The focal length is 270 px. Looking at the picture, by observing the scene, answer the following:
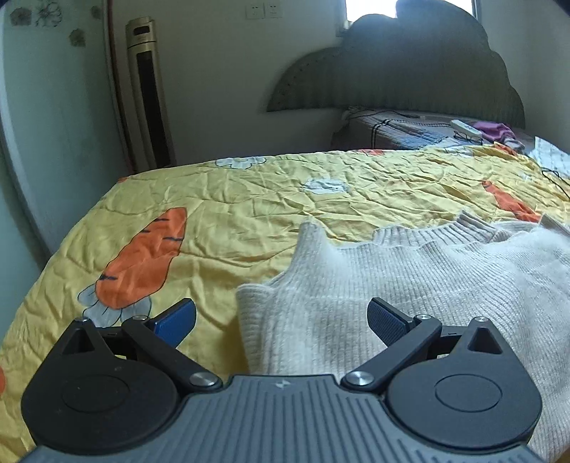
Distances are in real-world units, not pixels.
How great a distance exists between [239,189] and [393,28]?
1.362 metres

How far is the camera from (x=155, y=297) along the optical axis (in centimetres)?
23.1

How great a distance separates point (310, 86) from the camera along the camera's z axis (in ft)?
3.819

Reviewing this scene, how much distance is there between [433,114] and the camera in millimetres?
1272

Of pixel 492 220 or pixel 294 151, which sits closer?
pixel 492 220

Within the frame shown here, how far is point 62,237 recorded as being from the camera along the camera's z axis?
629 mm

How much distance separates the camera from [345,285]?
202mm

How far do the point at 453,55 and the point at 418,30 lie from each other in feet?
0.981

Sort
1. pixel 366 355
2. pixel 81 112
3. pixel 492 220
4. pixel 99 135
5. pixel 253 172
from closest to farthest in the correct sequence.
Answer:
1. pixel 366 355
2. pixel 492 220
3. pixel 253 172
4. pixel 81 112
5. pixel 99 135

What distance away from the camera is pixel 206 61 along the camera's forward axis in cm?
101.8

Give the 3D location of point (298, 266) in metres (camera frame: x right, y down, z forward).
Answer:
(0.012, 0.023, 0.206)

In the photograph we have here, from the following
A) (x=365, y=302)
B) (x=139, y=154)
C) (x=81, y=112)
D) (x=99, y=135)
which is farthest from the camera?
(x=139, y=154)

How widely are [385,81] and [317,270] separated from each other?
1.410 metres

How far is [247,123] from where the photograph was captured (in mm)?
1227

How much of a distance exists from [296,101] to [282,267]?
1170mm

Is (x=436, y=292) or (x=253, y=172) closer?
(x=436, y=292)

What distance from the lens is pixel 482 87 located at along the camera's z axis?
1210mm

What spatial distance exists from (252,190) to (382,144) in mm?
728

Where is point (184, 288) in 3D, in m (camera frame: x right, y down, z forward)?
(-0.094, 0.050, 0.243)

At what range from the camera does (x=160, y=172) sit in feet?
1.714

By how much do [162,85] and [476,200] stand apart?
117.6 centimetres

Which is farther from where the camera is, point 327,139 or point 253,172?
point 327,139

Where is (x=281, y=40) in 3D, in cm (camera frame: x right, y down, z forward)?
(-0.4, -94.7, 103.5)
